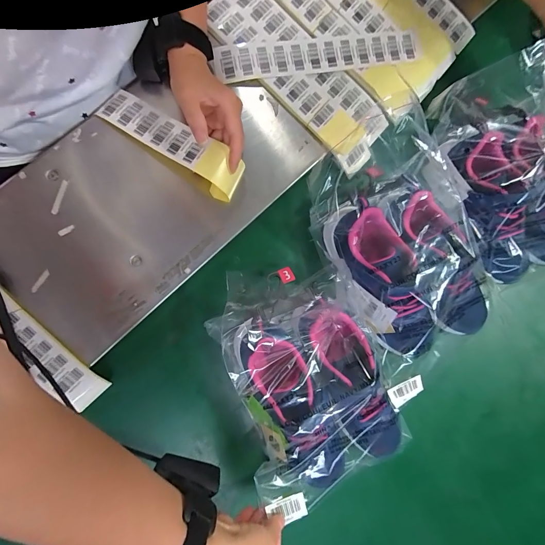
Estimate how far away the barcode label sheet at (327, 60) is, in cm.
43.7
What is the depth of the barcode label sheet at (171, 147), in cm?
38.8
